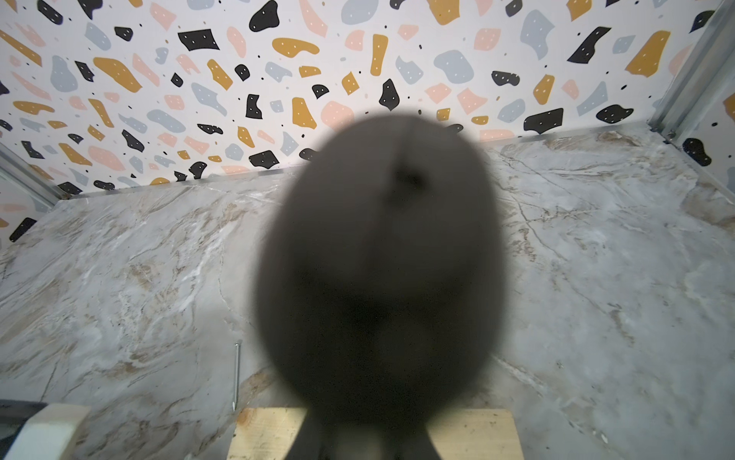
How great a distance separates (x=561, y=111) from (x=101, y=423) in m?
0.696

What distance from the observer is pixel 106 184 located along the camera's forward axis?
0.585 meters

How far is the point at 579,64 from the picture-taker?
362 millimetres

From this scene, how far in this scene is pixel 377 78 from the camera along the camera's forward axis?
15.61 inches

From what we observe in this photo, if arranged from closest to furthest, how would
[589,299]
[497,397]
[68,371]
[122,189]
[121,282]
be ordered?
1. [497,397]
2. [589,299]
3. [68,371]
4. [121,282]
5. [122,189]

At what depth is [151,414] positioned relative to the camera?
0.840 feet

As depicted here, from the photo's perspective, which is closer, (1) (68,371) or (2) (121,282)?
(1) (68,371)

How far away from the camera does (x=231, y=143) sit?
49.4 cm

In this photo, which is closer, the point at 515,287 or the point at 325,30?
the point at 515,287

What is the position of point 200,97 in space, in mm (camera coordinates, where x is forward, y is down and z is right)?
(435, -207, -273)

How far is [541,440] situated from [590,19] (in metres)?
0.447

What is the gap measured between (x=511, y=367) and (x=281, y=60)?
0.460 meters

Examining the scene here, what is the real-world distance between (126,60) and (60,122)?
221 mm

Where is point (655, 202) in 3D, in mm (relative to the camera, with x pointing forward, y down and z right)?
(294, -28, 336)

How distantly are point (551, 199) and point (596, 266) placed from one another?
9.4 centimetres

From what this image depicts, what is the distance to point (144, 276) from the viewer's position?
1.241ft

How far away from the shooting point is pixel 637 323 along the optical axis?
0.740 ft

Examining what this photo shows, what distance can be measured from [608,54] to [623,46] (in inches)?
0.62

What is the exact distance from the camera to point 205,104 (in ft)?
1.455

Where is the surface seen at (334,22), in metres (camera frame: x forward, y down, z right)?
(0.351, -0.261, -0.037)

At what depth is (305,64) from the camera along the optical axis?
39.1cm

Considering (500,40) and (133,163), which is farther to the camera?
(133,163)

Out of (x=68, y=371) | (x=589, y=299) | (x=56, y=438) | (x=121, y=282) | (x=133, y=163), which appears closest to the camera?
(x=56, y=438)
